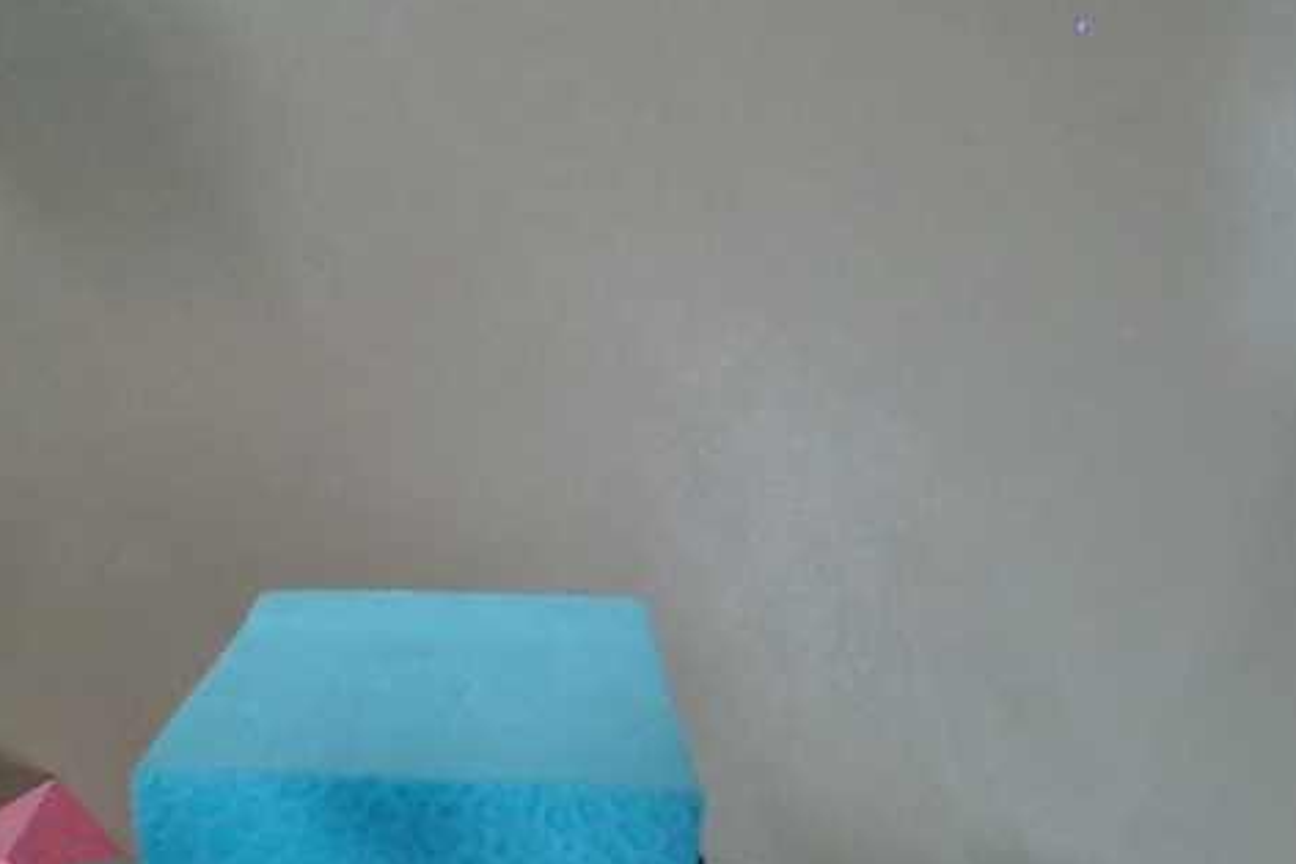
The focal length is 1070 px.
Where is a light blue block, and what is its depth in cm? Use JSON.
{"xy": [419, 815], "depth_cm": 10.5}
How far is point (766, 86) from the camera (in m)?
0.417
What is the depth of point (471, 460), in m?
0.449
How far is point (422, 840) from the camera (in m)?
0.105
